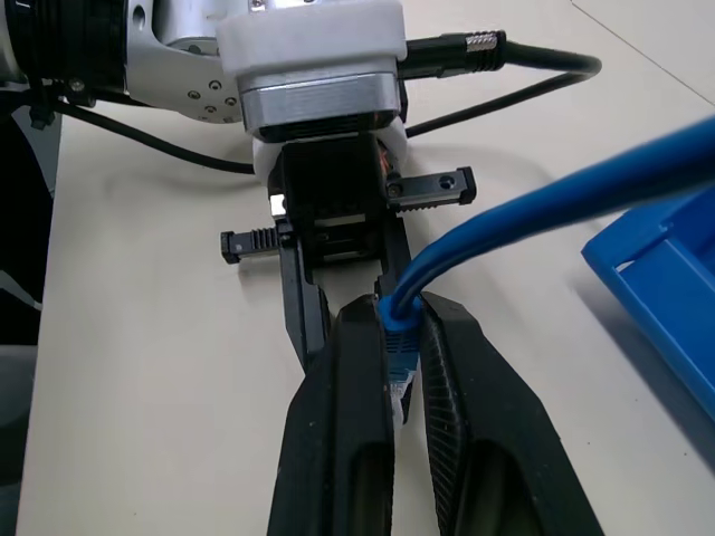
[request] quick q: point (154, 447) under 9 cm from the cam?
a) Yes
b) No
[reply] b
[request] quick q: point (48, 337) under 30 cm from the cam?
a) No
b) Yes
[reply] b
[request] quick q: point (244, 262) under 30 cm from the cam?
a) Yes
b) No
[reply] a
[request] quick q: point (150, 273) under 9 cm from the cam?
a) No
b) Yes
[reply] a
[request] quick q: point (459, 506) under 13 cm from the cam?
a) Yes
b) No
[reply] a
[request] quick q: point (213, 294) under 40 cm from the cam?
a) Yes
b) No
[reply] a
